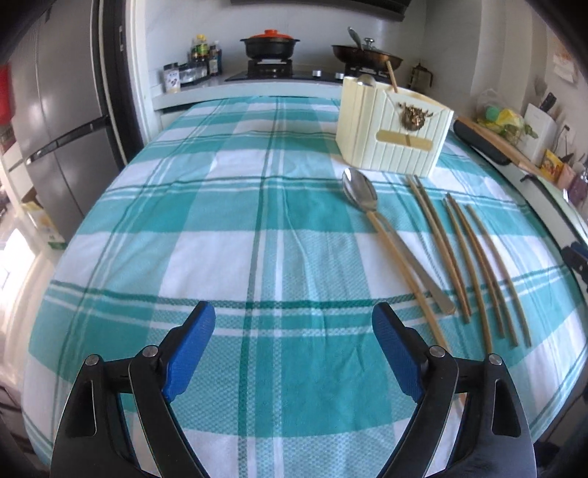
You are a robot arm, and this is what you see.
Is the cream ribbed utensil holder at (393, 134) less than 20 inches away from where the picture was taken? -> Yes.
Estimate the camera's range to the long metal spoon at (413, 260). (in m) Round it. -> Approximately 0.20 metres.
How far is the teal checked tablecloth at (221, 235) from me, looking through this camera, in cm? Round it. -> I'd estimate 21 centimetres.
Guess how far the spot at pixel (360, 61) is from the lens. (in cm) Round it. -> I'd say 67 centimetres.
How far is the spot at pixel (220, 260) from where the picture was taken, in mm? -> Depth: 192 millimetres.
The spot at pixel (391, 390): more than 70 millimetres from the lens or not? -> Yes.
